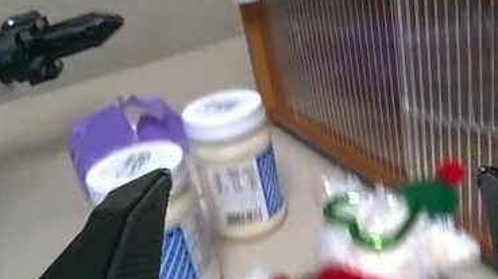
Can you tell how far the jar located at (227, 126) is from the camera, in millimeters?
Approximately 338mm.
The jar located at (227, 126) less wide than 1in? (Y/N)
N.
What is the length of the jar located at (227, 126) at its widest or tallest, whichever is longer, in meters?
Approximately 0.104m.
